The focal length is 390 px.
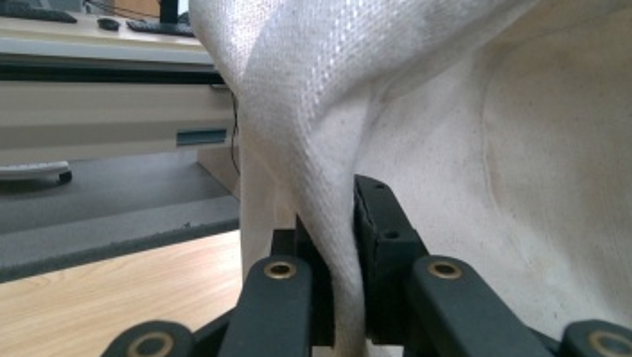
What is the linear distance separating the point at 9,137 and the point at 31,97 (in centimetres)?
14.5

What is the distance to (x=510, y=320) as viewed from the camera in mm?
58

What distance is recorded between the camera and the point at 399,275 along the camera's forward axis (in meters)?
0.078

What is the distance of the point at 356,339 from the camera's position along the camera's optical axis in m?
0.081

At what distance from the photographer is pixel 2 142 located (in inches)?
46.98

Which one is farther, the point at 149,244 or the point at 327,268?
the point at 149,244

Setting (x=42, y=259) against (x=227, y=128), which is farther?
(x=227, y=128)

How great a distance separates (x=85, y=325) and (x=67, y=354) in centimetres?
3.6

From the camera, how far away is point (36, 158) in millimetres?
1275

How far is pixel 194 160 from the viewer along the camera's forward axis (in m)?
2.307

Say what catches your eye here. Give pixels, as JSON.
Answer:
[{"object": "hat", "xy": [421, 106]}]

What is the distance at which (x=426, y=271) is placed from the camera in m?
0.070

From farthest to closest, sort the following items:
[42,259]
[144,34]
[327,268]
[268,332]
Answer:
[144,34], [42,259], [327,268], [268,332]

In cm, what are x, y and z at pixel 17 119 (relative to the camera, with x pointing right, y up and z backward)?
(-94.8, 18.8, -119.2)

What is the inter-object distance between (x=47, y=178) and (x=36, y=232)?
409 millimetres

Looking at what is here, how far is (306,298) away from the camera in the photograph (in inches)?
2.50

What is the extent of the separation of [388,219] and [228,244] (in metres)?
0.514

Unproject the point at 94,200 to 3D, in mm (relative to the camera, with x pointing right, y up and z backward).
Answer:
(-1010, -98, -1725)
